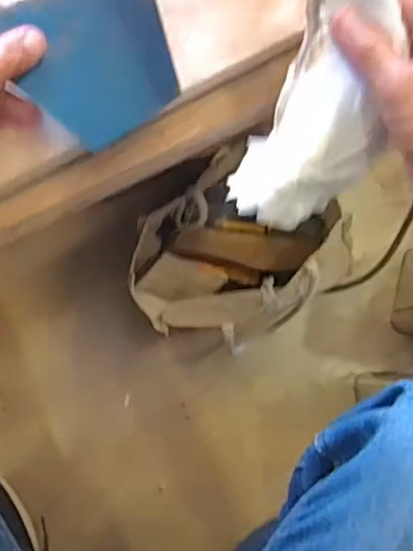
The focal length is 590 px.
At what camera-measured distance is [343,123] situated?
15.19 inches

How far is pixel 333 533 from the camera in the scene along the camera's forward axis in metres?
0.309

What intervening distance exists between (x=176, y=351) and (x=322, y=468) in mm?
352

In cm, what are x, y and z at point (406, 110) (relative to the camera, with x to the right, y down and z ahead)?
(10.9, -9.1, 34.6)

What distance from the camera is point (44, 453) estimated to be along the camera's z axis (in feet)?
2.079

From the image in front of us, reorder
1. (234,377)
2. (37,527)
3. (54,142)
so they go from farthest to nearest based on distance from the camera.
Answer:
(234,377) → (37,527) → (54,142)

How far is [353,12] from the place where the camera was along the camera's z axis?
0.360 metres

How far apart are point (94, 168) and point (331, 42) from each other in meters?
0.169

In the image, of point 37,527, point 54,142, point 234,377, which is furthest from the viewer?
point 234,377

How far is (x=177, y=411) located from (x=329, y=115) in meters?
0.409

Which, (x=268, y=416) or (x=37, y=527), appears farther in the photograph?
(x=268, y=416)

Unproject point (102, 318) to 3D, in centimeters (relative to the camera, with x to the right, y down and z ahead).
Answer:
(-12.1, 5.0, 66.9)

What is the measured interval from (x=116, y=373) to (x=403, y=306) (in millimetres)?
354

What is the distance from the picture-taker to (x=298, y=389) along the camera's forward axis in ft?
2.306

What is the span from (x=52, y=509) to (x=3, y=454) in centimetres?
8.1

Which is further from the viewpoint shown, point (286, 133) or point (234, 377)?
point (234, 377)

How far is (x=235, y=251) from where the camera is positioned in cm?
63.5

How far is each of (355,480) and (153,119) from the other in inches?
10.15

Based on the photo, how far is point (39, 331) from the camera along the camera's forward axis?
2.165 feet

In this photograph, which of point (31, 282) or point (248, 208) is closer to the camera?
point (248, 208)

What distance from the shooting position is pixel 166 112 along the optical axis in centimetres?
40.9

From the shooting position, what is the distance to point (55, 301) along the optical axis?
0.663 metres

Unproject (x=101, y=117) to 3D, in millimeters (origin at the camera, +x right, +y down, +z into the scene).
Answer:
(-71, -104, 390)
